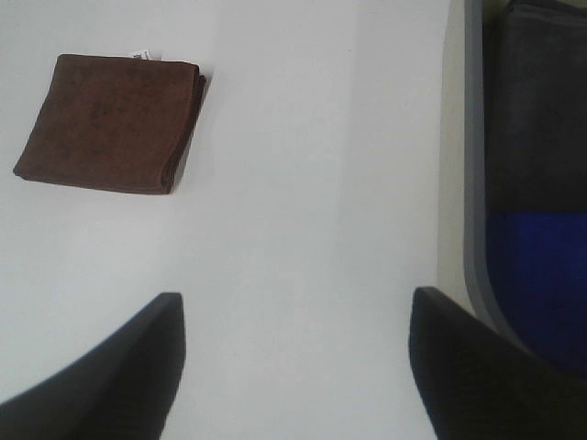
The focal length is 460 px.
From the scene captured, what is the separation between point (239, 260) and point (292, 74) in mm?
202

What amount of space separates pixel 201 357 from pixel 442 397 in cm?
31.9

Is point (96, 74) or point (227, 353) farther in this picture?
point (96, 74)

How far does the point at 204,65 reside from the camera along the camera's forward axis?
0.496 meters

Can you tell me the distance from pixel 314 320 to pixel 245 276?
0.072m

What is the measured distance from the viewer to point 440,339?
10.0cm

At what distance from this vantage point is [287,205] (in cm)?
42.7

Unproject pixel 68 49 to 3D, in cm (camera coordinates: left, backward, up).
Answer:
(25.5, -52.4, 17.4)

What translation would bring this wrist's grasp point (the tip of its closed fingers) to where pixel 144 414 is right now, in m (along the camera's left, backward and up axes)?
(0.030, 0.029, -0.010)

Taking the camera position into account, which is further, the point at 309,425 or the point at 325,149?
the point at 325,149

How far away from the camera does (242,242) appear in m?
0.419

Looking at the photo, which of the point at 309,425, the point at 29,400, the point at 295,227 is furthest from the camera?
the point at 295,227

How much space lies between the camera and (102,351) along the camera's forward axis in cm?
8.7

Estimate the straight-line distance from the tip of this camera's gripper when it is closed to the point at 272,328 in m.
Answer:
0.279

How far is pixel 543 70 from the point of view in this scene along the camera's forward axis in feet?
1.293

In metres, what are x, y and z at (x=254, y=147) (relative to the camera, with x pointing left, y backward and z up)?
(0.039, -0.453, 0.057)

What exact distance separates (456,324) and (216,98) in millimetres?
421

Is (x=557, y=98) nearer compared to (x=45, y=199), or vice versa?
(x=557, y=98)

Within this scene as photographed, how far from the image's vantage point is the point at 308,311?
390 millimetres

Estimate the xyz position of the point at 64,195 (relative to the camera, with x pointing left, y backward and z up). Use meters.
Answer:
(0.227, -0.458, 0.008)

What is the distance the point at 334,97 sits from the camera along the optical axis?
46.2 centimetres

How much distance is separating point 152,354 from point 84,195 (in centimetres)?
40.4

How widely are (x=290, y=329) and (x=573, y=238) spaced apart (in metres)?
0.234

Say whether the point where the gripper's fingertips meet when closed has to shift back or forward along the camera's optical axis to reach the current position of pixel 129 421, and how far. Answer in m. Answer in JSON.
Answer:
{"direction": "back", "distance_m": 0.037}

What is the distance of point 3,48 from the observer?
0.536m

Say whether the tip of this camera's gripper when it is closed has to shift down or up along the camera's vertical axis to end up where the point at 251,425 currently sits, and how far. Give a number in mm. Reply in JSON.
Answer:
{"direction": "down", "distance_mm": 143}

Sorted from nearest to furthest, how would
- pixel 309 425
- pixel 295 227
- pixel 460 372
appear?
1. pixel 460 372
2. pixel 309 425
3. pixel 295 227
